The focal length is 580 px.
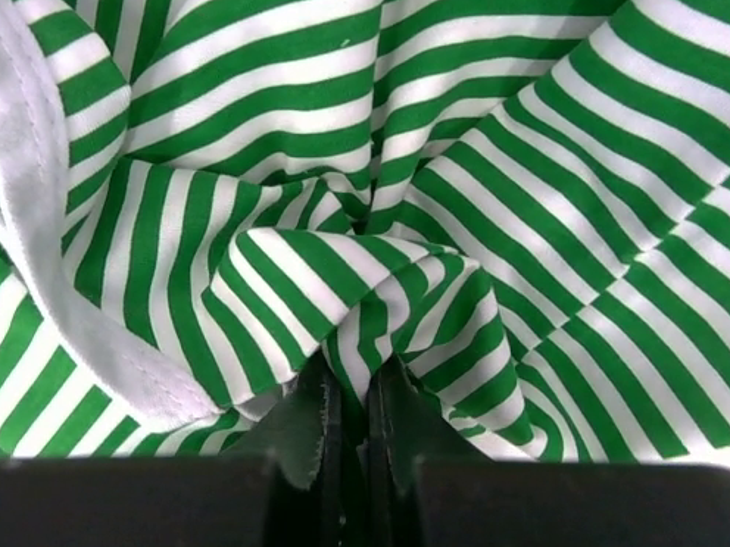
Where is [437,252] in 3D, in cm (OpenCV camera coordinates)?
(1.5, -0.4, 11.6)

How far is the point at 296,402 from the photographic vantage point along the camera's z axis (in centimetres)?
10.1

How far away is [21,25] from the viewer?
98 millimetres

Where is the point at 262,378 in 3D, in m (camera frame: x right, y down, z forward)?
(-0.021, 0.021, 0.117)

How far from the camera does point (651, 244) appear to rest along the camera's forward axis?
12.3cm

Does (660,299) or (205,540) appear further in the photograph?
(660,299)

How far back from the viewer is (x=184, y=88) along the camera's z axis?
0.372ft

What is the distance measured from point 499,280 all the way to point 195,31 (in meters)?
0.082

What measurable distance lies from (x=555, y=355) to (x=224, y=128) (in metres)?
0.090

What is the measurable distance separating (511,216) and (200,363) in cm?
7.4

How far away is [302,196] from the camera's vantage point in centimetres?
12.2

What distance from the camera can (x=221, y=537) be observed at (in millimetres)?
35

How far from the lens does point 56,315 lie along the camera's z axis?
106mm

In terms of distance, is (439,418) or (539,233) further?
(539,233)

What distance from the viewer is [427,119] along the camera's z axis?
0.124 meters

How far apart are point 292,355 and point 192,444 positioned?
3.2 cm

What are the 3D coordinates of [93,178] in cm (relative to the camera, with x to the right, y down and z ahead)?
(-5.1, -1.8, 10.9)

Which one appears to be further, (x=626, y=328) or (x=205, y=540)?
(x=626, y=328)

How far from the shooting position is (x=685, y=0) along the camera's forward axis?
4.29 inches

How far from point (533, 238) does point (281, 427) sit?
0.071 meters

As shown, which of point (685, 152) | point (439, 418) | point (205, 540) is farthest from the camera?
point (685, 152)

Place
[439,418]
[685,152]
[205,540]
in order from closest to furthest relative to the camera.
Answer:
[205,540] → [439,418] → [685,152]

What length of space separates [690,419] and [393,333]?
71 millimetres
